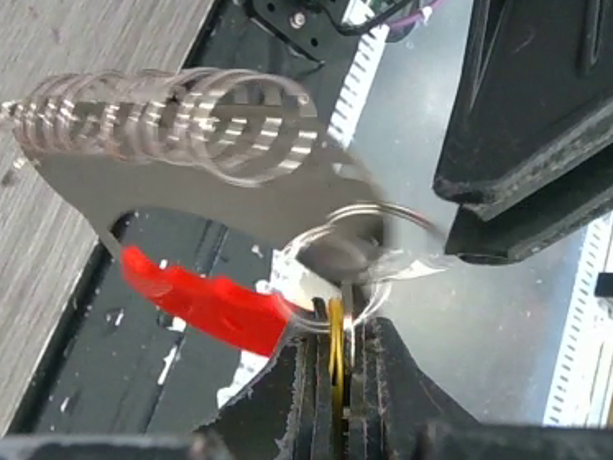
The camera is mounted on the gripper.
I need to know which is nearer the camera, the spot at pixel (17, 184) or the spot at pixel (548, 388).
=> The spot at pixel (17, 184).
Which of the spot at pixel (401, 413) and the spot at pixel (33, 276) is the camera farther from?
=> The spot at pixel (33, 276).
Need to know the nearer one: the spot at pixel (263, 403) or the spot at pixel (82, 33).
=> The spot at pixel (263, 403).
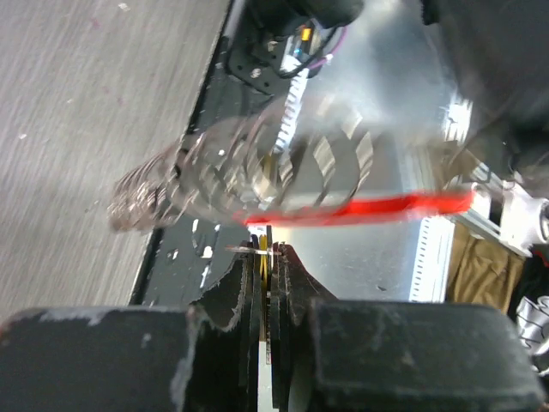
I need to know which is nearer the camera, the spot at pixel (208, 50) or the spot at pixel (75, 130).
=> The spot at pixel (75, 130).
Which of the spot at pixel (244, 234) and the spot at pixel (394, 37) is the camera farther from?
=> The spot at pixel (394, 37).
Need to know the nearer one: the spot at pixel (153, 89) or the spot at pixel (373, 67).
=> The spot at pixel (153, 89).
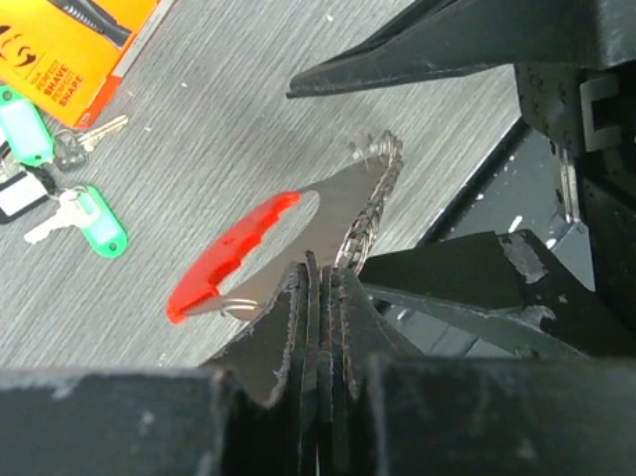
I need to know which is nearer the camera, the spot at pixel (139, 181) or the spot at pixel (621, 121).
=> The spot at pixel (621, 121).
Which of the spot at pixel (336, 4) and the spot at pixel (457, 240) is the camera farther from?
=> The spot at pixel (336, 4).
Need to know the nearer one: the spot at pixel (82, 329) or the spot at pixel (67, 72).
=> The spot at pixel (67, 72).
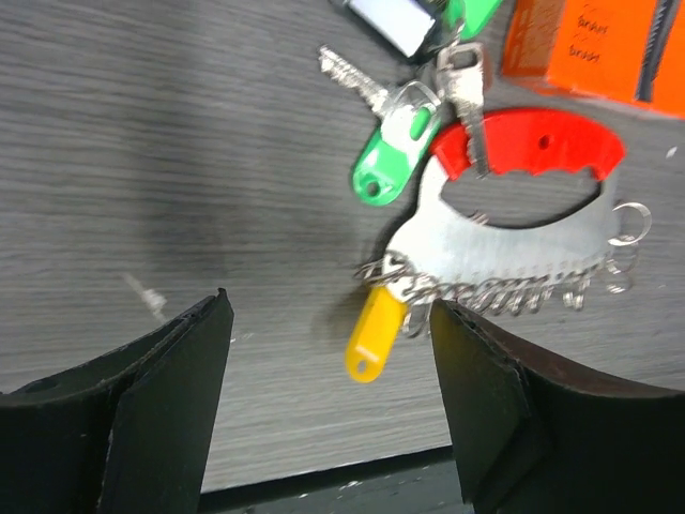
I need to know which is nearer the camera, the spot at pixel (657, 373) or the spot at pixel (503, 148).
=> The spot at pixel (503, 148).
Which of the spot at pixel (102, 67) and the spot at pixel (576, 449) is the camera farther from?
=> The spot at pixel (102, 67).
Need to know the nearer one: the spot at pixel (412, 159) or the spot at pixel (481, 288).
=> The spot at pixel (412, 159).
